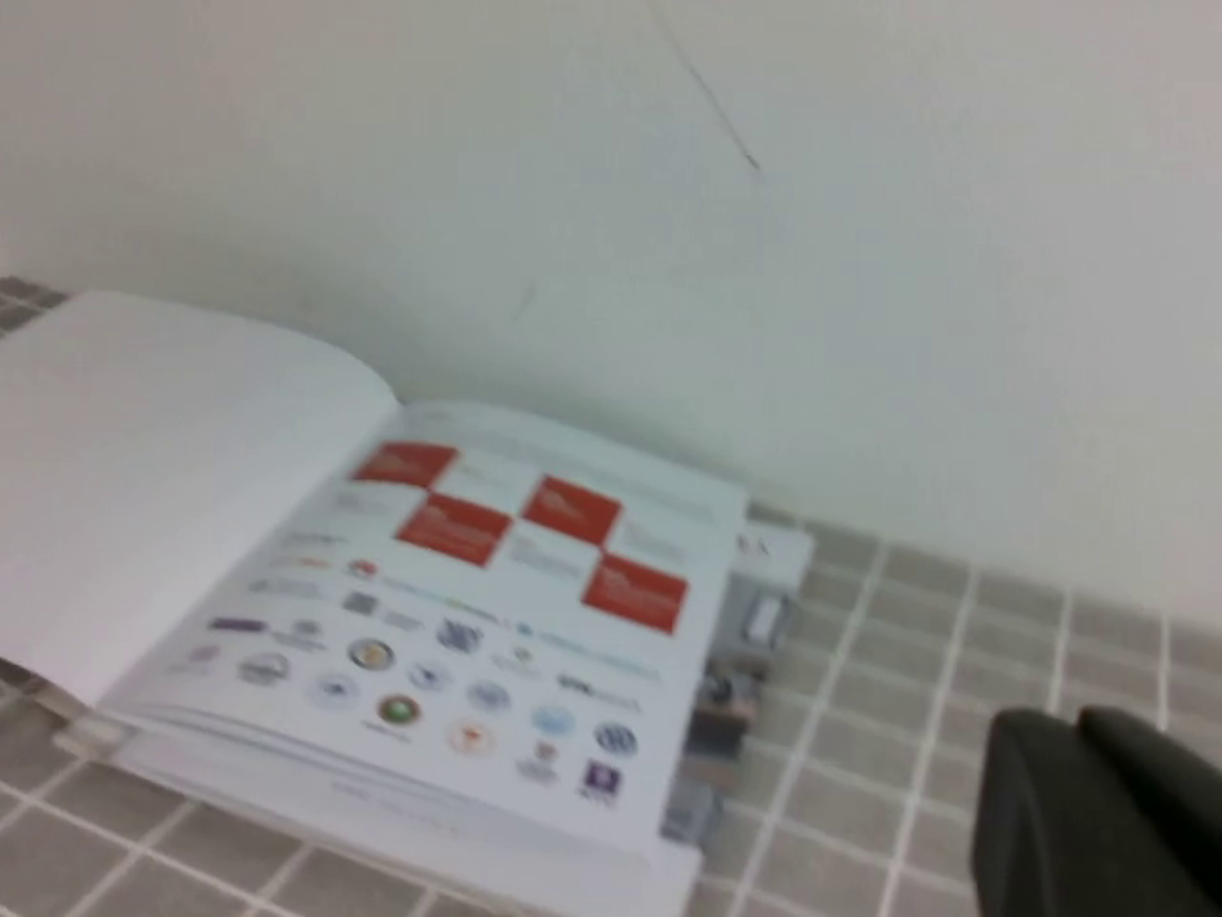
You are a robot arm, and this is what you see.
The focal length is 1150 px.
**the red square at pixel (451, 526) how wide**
4.4cm.

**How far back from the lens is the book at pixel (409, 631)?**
50.0cm.

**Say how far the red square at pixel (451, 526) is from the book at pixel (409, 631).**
8.6cm.

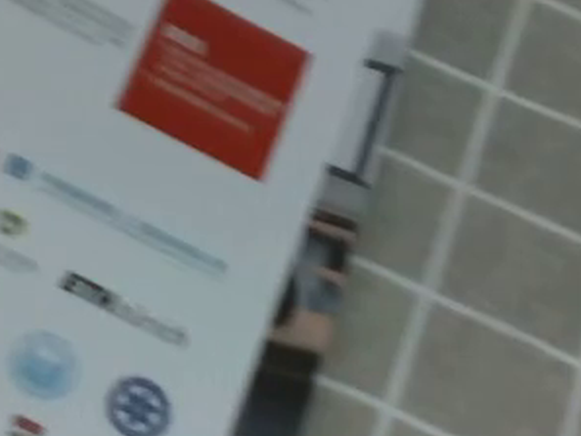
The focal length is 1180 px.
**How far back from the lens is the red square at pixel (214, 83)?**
35.6cm.

